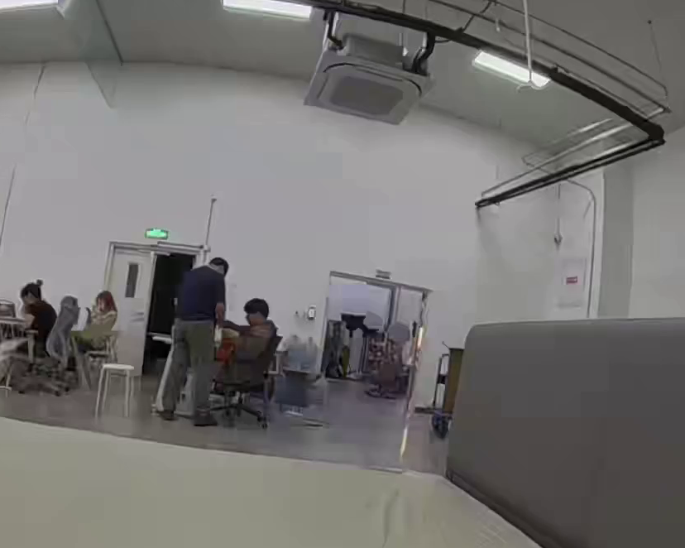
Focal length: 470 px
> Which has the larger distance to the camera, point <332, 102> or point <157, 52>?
Point <157, 52> sits farther back.
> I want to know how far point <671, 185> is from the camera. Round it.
Somewhere near 6.7 m.
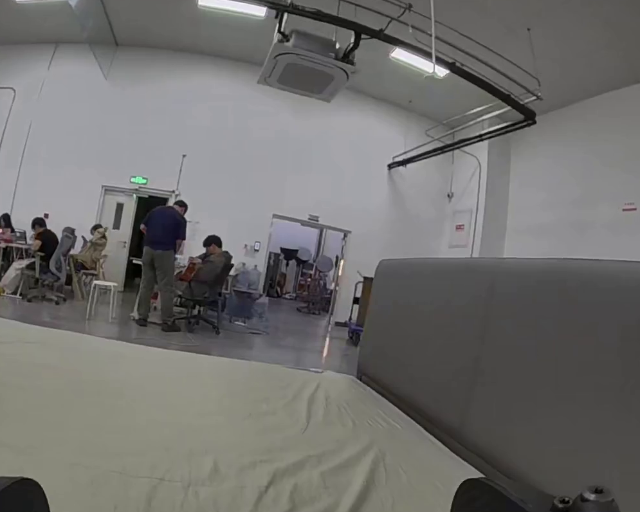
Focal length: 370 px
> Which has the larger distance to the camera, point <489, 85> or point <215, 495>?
Point <489, 85> sits farther back.
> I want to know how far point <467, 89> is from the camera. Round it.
Somewhere near 6.9 m.
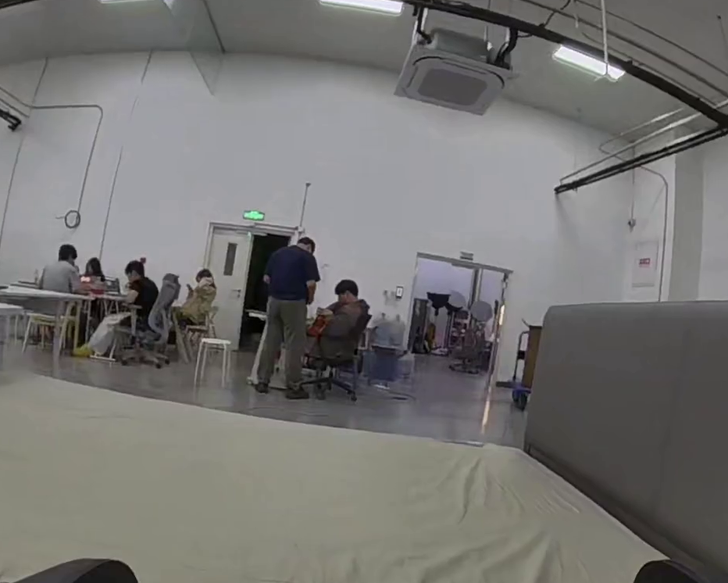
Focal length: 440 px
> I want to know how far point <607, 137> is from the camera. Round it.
Somewhere near 7.7 m.
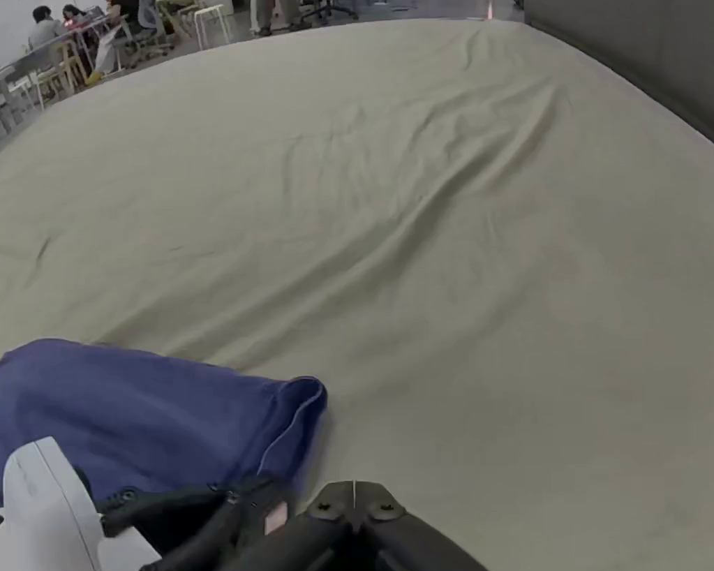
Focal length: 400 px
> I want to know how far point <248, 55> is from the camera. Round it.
Somewhere near 1.0 m.
